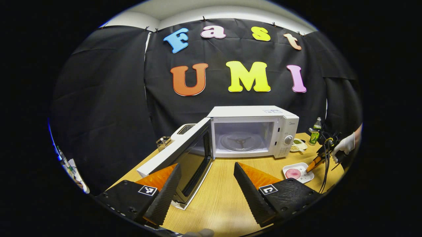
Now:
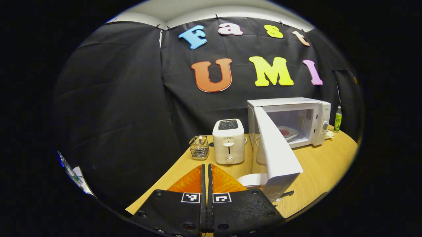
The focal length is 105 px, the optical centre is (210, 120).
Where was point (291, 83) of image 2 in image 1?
[268, 89]
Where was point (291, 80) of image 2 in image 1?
[268, 86]
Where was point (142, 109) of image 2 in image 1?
[125, 110]
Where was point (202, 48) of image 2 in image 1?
[183, 52]
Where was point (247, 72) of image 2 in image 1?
[222, 77]
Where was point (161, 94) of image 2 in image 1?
[142, 96]
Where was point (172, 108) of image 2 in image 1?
[151, 109]
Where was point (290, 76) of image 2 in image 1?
[268, 82]
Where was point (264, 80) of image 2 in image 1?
[238, 85]
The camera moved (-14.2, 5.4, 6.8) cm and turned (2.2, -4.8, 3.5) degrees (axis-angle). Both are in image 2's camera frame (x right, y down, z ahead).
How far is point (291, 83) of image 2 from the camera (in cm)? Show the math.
Match in image 1: (268, 89)
Lens distortion: too large to triangulate
Depth by eye ≈ 61.3 cm
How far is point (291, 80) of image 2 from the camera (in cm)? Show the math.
Match in image 1: (268, 86)
Lens distortion: too large to triangulate
Depth by eye ≈ 60.9 cm
